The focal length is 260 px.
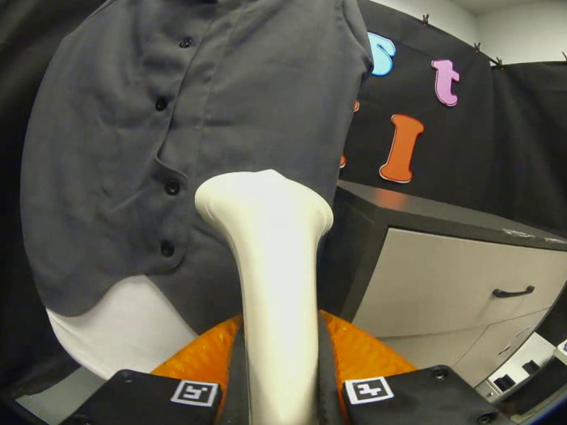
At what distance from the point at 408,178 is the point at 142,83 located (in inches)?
41.95

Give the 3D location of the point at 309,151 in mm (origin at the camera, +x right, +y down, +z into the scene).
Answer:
(28, -75, 277)

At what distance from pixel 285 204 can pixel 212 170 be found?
15.8cm

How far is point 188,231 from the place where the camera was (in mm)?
272

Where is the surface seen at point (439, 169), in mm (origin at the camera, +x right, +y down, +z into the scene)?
(713, -223, 1047)

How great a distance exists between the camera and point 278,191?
0.148 m

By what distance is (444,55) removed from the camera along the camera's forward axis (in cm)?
94.6

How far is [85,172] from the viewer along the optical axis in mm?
239

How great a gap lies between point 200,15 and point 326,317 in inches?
15.82

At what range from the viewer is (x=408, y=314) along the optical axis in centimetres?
25.5

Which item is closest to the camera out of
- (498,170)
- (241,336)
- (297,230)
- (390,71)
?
(241,336)

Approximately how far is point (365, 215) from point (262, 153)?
130 millimetres

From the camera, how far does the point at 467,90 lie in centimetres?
98.6

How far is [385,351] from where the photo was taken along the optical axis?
9.3cm

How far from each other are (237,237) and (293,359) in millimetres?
74

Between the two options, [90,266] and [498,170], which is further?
[498,170]

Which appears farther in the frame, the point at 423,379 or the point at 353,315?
the point at 353,315

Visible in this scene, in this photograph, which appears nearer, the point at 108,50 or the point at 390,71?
the point at 108,50

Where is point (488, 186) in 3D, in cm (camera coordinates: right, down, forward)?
(109.3, -15.3, 109.4)

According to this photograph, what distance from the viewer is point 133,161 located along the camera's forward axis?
25.3 cm

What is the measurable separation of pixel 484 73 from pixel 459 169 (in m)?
0.776

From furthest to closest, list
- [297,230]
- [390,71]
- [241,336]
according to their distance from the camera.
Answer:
[390,71] → [297,230] → [241,336]

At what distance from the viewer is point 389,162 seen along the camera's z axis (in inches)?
40.07
